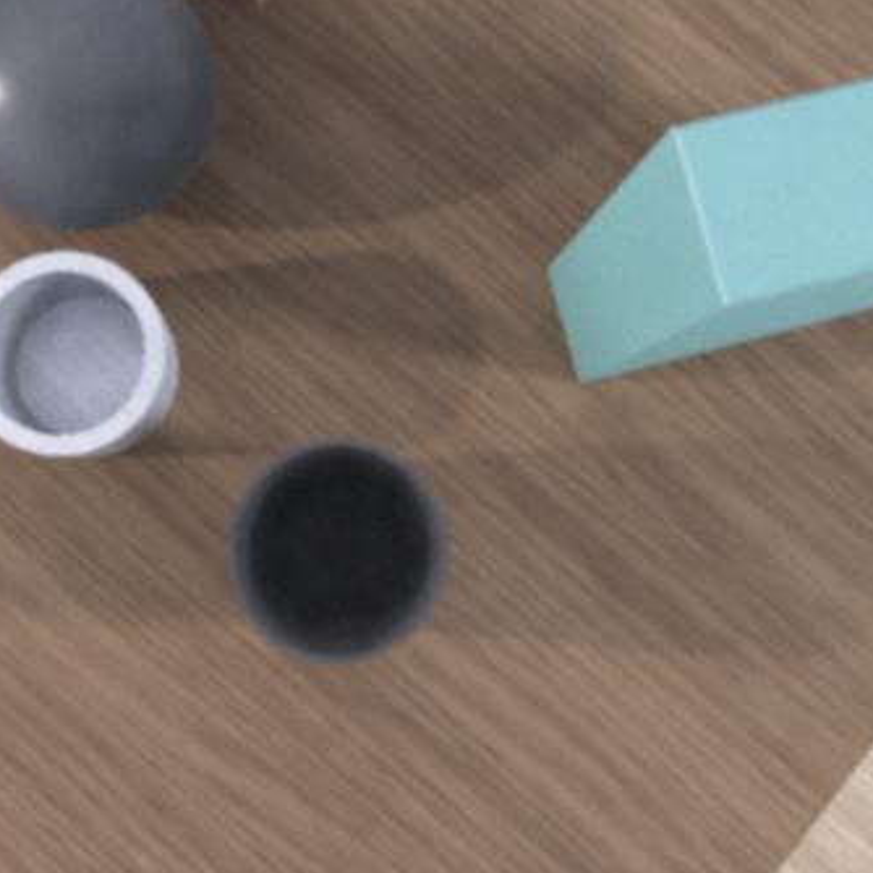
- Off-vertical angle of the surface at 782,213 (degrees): 90
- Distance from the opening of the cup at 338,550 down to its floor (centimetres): 5.4
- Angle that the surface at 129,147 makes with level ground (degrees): 49
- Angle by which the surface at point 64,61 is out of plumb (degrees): 82
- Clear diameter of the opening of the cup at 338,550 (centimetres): 4.5
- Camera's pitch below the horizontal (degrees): 85
